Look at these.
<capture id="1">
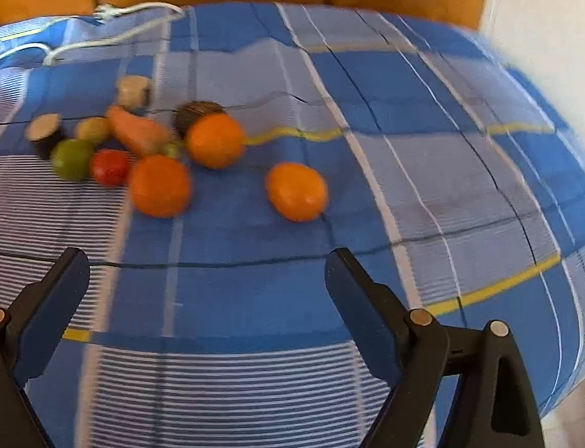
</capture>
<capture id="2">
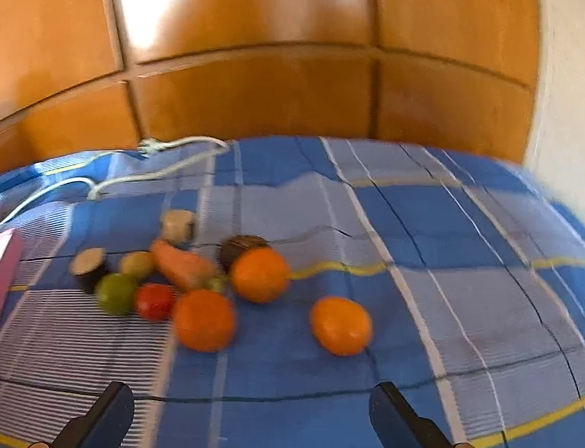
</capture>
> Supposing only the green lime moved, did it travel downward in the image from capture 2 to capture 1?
No
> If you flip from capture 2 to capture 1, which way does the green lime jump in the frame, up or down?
Up
